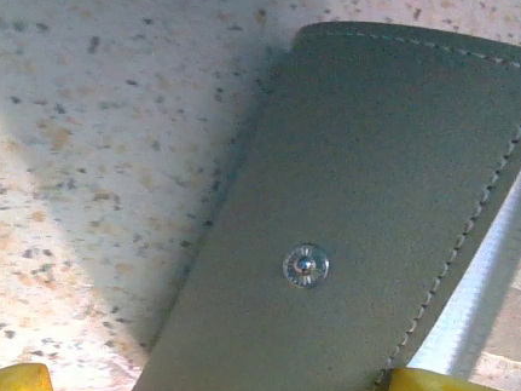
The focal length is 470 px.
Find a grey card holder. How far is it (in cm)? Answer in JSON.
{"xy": [397, 132], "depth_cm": 8.9}
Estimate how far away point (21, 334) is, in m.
0.121
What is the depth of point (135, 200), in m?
0.126
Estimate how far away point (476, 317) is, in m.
0.130
